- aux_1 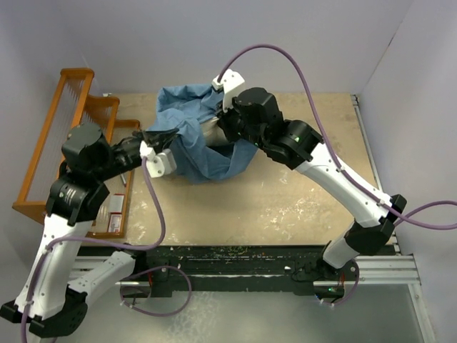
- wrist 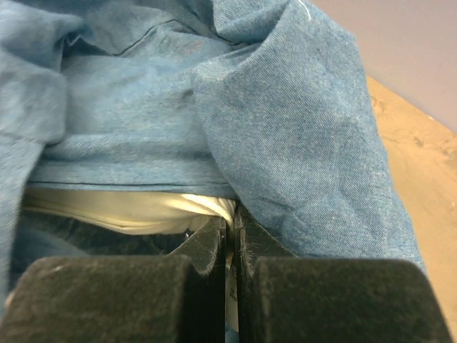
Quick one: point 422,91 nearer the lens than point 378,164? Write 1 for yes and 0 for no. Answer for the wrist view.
0
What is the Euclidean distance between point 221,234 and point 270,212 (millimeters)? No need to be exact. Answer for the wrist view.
Approx. 21 mm
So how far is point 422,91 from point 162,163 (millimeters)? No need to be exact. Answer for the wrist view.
Approx. 635 mm
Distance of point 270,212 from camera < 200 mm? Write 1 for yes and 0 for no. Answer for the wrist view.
1
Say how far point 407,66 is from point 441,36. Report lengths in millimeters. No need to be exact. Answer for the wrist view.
Approx. 80 mm
